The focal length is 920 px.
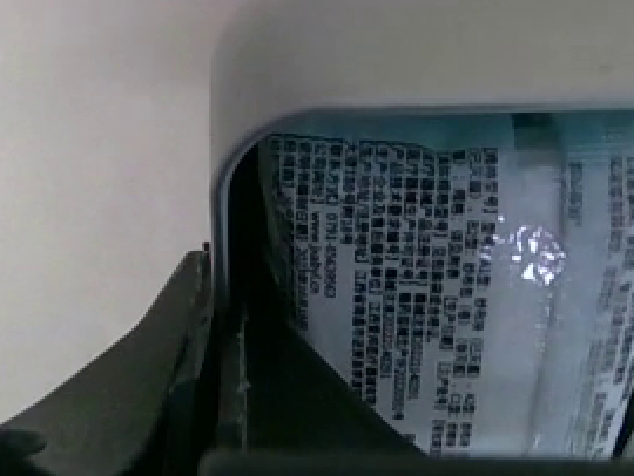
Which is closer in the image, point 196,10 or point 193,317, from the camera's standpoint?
point 193,317

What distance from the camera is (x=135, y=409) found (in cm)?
8.5

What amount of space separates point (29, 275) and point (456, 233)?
0.366 ft

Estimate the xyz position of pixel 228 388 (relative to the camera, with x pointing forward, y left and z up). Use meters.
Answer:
(0.092, 0.009, -0.015)

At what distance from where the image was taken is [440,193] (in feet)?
0.411

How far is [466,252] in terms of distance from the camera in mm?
129

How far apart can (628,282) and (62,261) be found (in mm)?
121

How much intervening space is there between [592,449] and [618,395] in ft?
0.037

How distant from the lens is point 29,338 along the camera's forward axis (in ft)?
0.697

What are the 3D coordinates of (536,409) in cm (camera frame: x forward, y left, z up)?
(14.4, -3.3, -2.6)

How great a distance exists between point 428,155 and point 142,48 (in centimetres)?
7.5

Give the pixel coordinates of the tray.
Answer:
(552, 41)

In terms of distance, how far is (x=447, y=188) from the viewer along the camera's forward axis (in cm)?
12.5

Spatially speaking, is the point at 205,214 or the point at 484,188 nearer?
the point at 484,188

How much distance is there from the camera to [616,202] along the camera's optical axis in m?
0.128

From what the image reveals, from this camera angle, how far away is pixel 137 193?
0.639 feet

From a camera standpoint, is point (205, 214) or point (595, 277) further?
point (205, 214)

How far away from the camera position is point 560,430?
0.486ft
